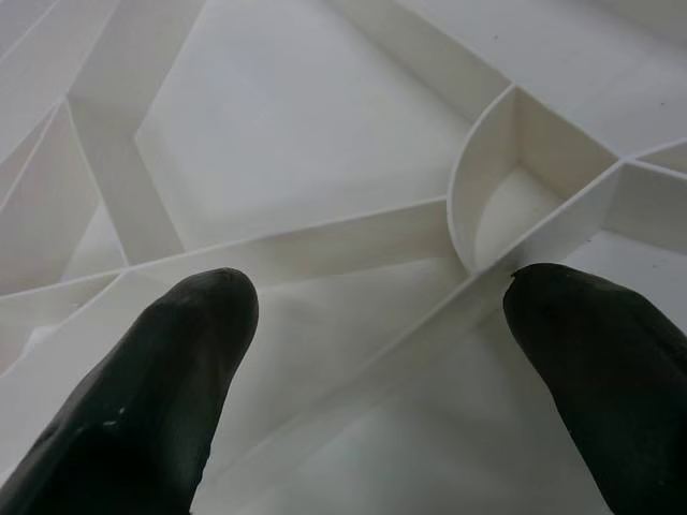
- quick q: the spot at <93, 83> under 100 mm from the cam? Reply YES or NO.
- NO
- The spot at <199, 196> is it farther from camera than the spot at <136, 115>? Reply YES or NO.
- NO
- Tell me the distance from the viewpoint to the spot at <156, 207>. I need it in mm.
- 171 mm
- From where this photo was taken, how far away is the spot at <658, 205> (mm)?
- 91 mm
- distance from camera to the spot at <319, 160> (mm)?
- 155 mm
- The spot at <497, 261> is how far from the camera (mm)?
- 99 mm
